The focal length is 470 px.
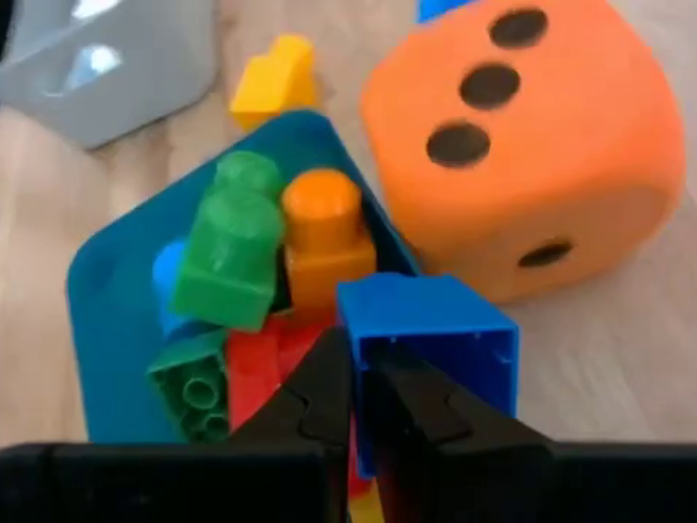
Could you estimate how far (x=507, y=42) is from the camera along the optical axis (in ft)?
0.488

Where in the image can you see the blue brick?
(429,356)

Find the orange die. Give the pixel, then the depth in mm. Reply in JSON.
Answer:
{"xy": [522, 138], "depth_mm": 133}

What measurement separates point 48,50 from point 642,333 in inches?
12.35

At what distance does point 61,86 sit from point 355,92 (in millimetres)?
177

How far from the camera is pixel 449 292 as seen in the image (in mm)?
110

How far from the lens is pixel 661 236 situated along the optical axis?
0.189 metres

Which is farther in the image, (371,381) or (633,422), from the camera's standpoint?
(633,422)

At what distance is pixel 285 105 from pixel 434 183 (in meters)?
0.128

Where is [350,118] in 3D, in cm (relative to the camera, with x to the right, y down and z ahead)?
(0.1, -7.9, 25.9)

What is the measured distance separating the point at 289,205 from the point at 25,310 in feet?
0.777

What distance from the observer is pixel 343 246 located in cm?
14.8

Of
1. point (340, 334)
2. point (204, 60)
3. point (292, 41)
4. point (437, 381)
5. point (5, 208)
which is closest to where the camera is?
point (437, 381)

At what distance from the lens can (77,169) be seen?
12.59 inches

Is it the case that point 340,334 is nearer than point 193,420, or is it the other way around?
point 340,334

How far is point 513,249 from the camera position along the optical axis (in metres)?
0.147

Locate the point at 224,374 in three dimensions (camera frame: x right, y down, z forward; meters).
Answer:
(-0.042, 0.038, 0.155)

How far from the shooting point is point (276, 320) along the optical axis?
154 mm

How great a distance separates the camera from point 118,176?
0.302 meters
